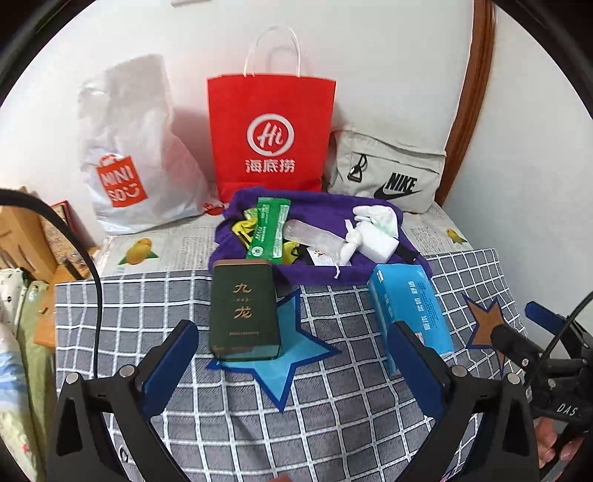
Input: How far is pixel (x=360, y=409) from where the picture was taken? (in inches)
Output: 9.0 inches
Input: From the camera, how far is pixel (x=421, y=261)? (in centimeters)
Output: 36.9 centimeters
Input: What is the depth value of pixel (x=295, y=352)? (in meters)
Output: 0.284 meters
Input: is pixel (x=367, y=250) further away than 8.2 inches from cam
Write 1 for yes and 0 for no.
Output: 1
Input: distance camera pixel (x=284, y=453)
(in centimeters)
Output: 19.0 centimeters
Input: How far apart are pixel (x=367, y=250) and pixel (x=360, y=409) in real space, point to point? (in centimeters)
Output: 25.9 centimeters
